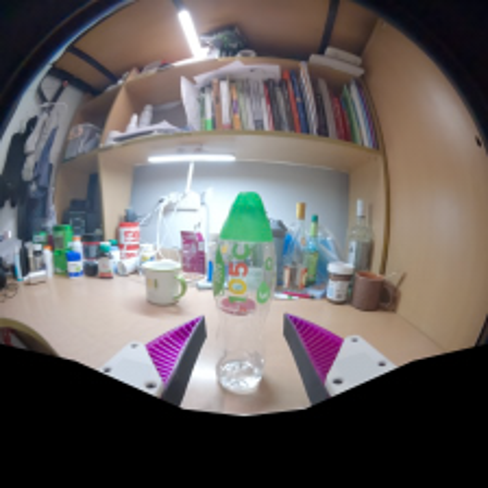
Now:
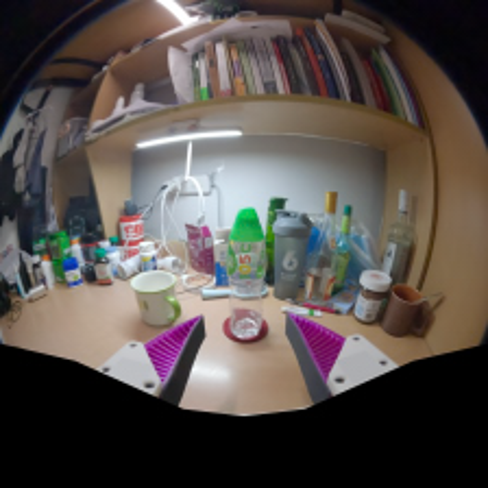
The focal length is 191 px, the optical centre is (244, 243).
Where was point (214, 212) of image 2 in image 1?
[203, 225]
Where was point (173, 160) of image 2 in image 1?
[171, 178]
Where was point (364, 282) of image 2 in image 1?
[332, 268]
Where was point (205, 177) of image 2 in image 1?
[198, 195]
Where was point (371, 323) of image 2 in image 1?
[342, 303]
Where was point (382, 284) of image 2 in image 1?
[347, 267]
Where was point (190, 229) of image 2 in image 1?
[185, 235]
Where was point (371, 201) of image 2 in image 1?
[337, 216]
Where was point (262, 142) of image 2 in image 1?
[246, 168]
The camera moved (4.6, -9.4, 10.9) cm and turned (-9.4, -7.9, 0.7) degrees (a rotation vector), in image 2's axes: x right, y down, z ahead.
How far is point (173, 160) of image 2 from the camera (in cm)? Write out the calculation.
Same point in image 1: (171, 178)
Lens distortion: too large to triangulate
Depth by eye ≈ 72.3 cm
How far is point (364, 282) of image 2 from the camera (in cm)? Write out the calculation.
Same point in image 1: (332, 268)
Lens distortion: too large to triangulate
Depth by eye ≈ 34.9 cm
